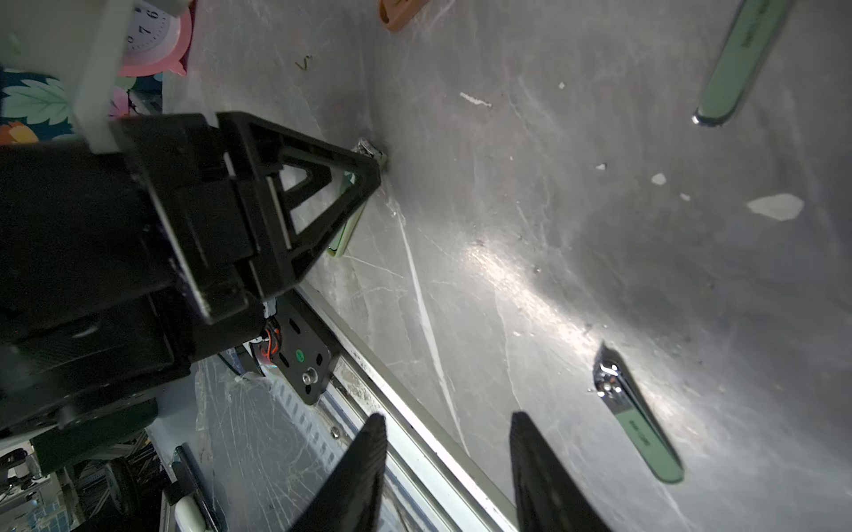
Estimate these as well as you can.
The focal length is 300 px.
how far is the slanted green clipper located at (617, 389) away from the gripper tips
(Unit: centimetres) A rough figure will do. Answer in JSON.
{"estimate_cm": 9}
